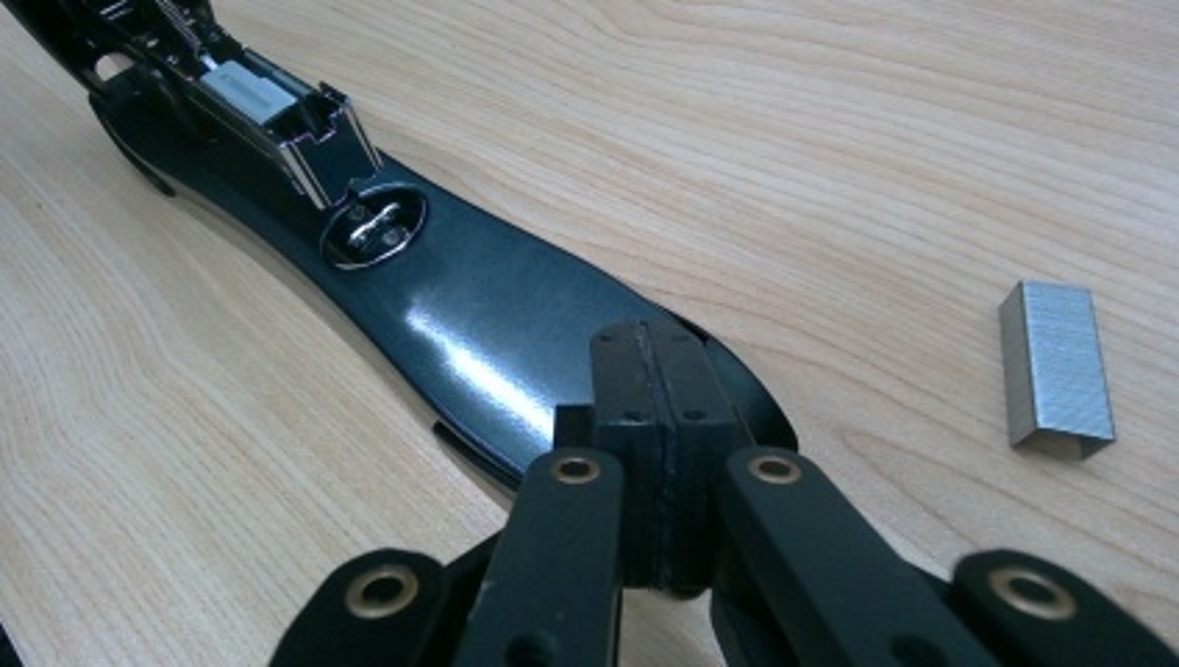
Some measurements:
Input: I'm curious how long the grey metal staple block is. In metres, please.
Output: 0.035 meters
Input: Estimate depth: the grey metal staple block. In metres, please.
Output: 0.115 meters
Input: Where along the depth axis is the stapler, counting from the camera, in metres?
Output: 0.133 meters
